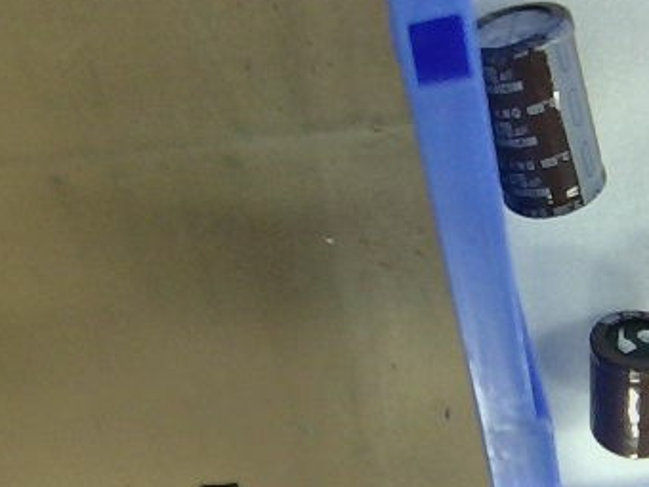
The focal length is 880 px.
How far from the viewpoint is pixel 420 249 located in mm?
305

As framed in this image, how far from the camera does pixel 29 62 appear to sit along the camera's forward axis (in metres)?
0.27

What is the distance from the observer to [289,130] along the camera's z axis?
0.28 m

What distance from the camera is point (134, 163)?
0.951 ft

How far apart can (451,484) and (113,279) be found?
162 millimetres

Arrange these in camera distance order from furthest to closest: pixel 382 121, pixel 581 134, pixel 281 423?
pixel 281 423 > pixel 382 121 > pixel 581 134

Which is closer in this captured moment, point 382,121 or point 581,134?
point 581,134

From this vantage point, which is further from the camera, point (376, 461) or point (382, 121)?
point (376, 461)

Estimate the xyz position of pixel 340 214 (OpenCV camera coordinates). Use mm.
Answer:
(6, -10, 299)

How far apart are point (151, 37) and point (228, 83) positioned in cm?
2.6

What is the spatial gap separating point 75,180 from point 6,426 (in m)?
0.12

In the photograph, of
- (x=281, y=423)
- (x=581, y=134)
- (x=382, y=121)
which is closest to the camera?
(x=581, y=134)

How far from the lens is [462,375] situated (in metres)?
0.34

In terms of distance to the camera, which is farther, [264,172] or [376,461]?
[376,461]

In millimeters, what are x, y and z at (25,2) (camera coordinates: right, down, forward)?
(-86, -70, 262)

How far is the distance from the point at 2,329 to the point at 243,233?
9.7cm

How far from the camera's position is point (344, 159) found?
11.32 inches

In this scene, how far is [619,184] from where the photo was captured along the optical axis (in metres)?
0.28

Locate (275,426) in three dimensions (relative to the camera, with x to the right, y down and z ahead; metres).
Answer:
(-0.019, 0.072, 0.352)

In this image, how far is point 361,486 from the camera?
369 millimetres

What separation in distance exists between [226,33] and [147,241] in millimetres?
80

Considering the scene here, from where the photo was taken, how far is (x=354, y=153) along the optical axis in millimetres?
286
